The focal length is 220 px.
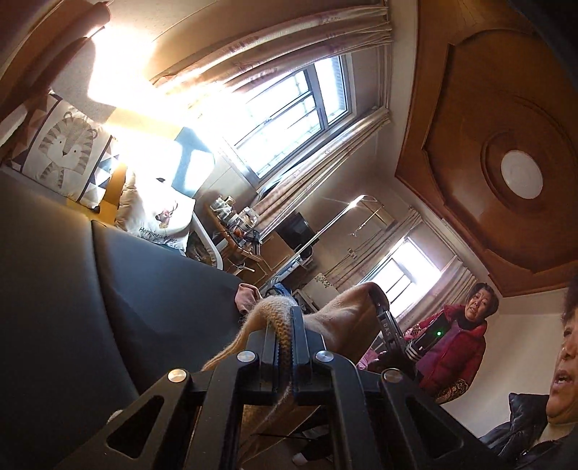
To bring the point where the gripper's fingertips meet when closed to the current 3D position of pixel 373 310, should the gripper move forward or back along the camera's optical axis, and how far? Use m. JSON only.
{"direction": "forward", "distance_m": 0.202}

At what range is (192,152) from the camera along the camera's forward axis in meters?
1.075

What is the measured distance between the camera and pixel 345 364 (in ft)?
0.238

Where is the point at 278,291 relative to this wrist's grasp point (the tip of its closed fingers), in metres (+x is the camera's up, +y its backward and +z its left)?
(-0.381, -1.998, 0.064)

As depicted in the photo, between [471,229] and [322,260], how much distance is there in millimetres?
2393

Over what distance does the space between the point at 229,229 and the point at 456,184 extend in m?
2.693

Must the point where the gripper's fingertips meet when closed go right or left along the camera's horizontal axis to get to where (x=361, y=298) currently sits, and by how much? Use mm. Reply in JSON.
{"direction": "right", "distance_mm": 127}

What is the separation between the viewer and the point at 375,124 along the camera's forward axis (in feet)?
6.648

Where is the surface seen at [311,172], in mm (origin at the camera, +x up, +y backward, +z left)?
(755, -2074, -257)

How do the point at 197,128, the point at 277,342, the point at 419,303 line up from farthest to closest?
the point at 419,303 → the point at 197,128 → the point at 277,342

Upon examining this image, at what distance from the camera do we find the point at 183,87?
0.839 metres

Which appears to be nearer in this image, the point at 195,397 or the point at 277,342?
the point at 195,397

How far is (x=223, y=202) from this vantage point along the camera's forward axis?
171.4 centimetres

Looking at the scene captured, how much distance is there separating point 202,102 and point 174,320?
1.104 metres

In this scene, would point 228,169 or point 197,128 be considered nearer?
point 197,128

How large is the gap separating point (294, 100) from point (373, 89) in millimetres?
1006

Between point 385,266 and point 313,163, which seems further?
point 385,266

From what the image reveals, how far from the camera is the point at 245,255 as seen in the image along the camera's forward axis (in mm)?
1679

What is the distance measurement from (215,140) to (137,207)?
87.3 centimetres

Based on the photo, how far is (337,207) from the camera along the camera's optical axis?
3350mm

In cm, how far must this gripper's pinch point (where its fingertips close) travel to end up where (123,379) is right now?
34.3

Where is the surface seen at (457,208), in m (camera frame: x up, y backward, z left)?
(0.567, -2.340, -2.404)

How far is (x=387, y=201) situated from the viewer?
3286 mm

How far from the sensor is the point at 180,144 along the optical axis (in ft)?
3.207

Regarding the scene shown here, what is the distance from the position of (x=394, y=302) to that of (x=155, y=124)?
3.414 metres

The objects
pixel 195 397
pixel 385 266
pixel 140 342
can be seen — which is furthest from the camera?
pixel 385 266

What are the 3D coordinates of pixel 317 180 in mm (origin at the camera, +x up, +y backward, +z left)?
(709, -2189, -337)
